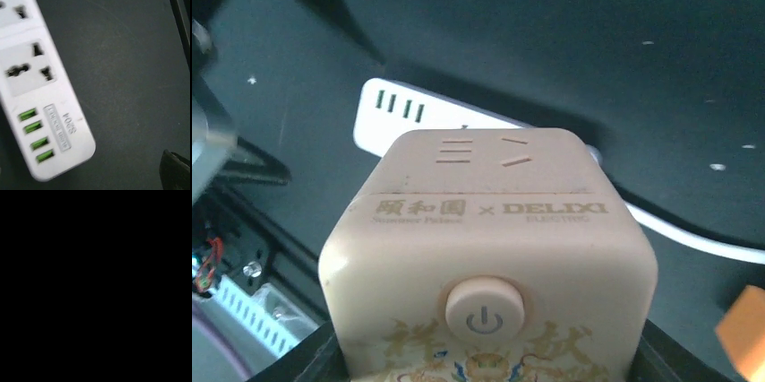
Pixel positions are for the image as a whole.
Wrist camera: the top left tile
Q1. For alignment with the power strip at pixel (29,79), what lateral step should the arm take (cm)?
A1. Left: 3.6 cm

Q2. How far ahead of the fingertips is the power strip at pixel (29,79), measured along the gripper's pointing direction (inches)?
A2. Approx. 2.0 in

